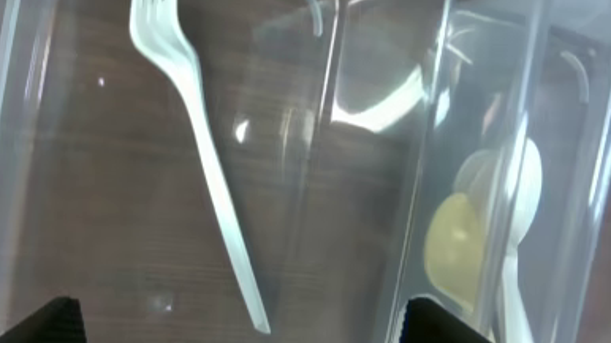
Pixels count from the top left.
Prompt: How far does point column 391, row 131 lie from the point of view of this shot? Measure in mm. Just the number.
Response: 238

Prompt: Tell me the distance between the camera and point column 341, row 177. Measure in mm. Just the number.
Response: 231

Prompt: Depth of point column 273, row 70 from the viewer? Measure in mm. Just the number.
Response: 210

Prompt: Report the depth value at point column 84, row 226. Measure in mm. Just the number.
Response: 188

Prompt: Given 130 mm, is point column 195, row 324 nearer the camera than that?
Response: nope

Prompt: please estimate depth for point column 13, row 8
Measure in mm. Just the number.
Response: 167

Prompt: How far does point column 27, row 217 lie from the point of view of this shot? Measure in mm. Just the number.
Response: 179

